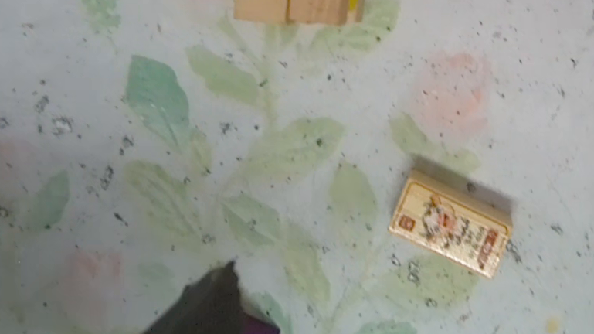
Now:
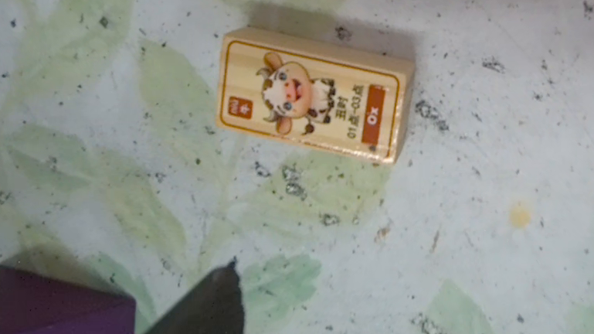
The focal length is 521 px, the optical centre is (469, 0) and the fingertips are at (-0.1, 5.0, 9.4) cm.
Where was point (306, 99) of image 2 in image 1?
[449, 227]
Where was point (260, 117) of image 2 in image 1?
[418, 232]
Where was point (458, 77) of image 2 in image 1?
[534, 231]
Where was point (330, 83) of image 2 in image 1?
[466, 221]
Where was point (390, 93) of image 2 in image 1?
[500, 236]
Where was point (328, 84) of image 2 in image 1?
[464, 221]
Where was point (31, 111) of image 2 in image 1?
[249, 186]
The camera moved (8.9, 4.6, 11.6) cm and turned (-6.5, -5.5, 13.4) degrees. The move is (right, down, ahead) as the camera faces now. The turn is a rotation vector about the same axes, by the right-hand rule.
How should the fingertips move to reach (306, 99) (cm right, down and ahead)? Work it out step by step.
In image 1: (449, 227)
Lens distortion: small
Without the rotation = (449, 227) rotated by (6.5, 5.5, -13.4) degrees = (543, 154)
Disparity in x = 543 - 306 = 237 px
Pixels from centre = 543 - 469 = 74 px
Depth = (focal length * move right - pixels from centre * move ahead) / disparity = (521 * 8.9 - 74 * 11.6) / 237 = (4636.9 - 858.4) / 237 = 3778.5 / 237 = 15.9 cm
Right of the camera: about -5.0 cm
Down from the camera: about 2.8 cm
From the fingertips = (right, down, depth) - fingertips = (-5.0, 2.8, 15.9) - (-0.1, 5.0, 9.4) = (-4.9, -2.2, 6.5) cm
Would the fingertips close on that exact spot? no
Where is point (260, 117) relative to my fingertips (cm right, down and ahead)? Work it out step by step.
In image 1: (418, 232)
Lens distortion: small
Without the rotation = (418, 232) rotated by (6.5, 5.5, -13.4) degrees = (515, 164)
Disparity in x = 515 - 260 = 255 px
Pixels from centre = 515 - 469 = 46 px
Depth = (focal length * move right - pixels from centre * move ahead) / disparity = (521 * 8.9 - 46 * 11.6) / 255 = (4636.9 - 533.6) / 255 = 4103.3 / 255 = 16.1 cm
Right of the camera: about -6.4 cm
Down from the camera: about 3.3 cm
From the fingertips = (right, down, depth) - fingertips = (-6.4, 3.3, 16.1) - (-0.1, 5.0, 9.4) = (-6.3, -1.7, 6.7) cm
Would the fingertips close on that exact spot? no
